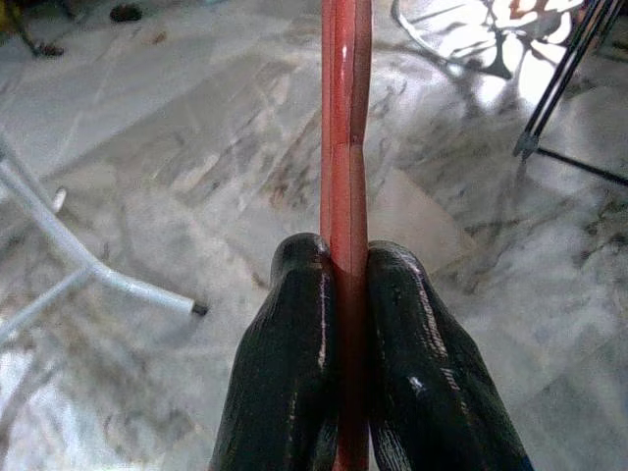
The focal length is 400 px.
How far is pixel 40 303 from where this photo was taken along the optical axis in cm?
72.9

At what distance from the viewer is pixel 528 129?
3.519ft

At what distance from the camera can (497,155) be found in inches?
44.60

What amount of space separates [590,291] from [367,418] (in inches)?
38.65

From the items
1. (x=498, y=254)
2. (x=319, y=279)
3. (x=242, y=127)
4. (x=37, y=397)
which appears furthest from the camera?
(x=242, y=127)

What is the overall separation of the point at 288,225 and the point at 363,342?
90.5 cm

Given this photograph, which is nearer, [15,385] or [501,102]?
[15,385]

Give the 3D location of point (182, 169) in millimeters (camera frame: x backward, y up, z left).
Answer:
(-1108, 180, 381)

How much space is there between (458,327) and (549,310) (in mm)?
908

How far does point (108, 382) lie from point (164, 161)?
618mm

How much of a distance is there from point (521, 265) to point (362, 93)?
0.926m

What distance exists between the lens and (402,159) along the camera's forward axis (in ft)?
3.685

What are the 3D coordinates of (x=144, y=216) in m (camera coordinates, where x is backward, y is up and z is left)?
(-0.999, 0.044, 0.438)

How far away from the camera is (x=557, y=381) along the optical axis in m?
0.746

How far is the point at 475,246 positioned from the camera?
0.931 metres

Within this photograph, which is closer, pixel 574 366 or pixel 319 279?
pixel 319 279

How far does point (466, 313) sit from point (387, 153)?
20.25 inches

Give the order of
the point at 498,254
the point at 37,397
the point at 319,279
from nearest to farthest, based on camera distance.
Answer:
the point at 319,279 < the point at 37,397 < the point at 498,254

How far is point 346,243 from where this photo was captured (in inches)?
3.25

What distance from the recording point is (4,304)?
2.790 feet

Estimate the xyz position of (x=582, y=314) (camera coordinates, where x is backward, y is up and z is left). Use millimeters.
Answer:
(-829, -168, -549)

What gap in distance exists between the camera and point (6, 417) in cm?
71.5

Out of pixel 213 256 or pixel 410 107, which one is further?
pixel 410 107
